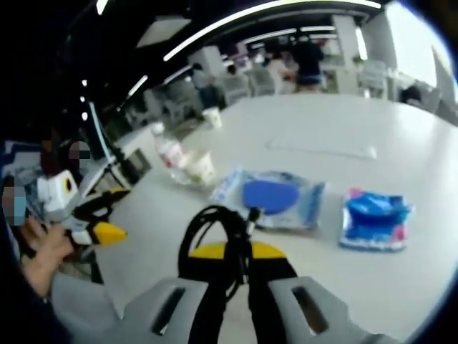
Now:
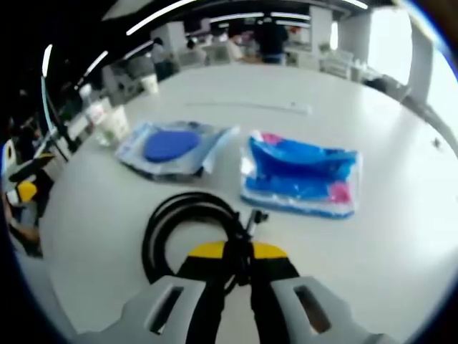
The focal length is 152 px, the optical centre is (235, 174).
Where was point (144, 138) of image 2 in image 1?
[238, 186]
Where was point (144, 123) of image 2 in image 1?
[233, 170]
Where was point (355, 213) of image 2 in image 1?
[406, 245]
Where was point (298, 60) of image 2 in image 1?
[337, 78]
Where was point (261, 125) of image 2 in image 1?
[341, 175]
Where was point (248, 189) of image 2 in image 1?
[346, 238]
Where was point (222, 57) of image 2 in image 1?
[264, 81]
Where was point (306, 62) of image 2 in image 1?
[345, 79]
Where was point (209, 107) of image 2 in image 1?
[290, 153]
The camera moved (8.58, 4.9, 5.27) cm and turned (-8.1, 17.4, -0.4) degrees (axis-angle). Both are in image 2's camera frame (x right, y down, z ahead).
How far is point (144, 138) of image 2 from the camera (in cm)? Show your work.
Same point in image 1: (238, 186)
Lens distortion: too large to triangulate
Estimated depth ~ 25.5 cm
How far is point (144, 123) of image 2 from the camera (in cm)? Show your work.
Same point in image 1: (233, 170)
Lens distortion: too large to triangulate
Estimated depth ~ 26.3 cm
